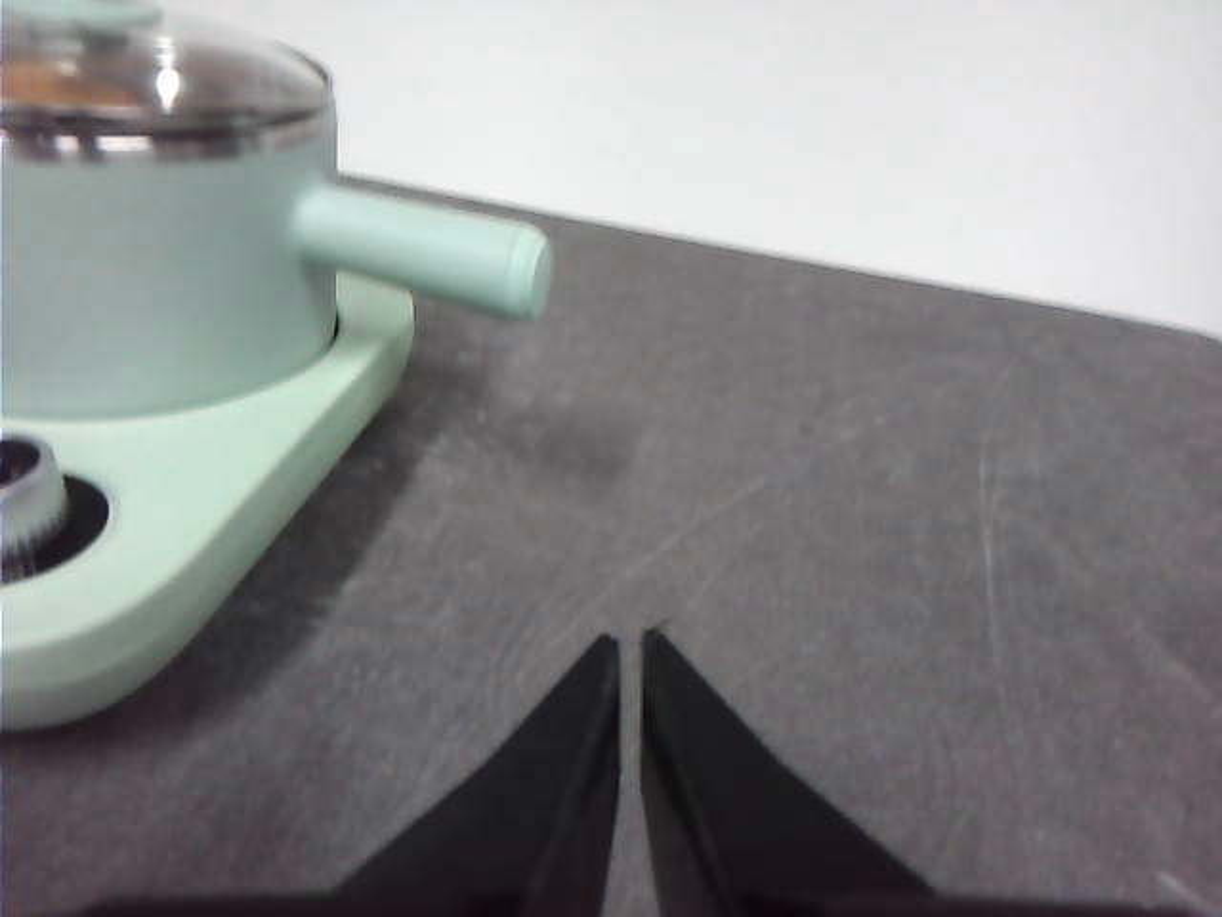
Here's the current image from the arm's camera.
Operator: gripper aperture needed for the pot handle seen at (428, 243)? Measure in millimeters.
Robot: I'd put it at 30 mm.
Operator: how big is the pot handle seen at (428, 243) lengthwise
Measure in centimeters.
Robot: It's about 8.6 cm long.
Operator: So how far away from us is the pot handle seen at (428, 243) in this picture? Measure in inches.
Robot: Looks like 11.1 in.
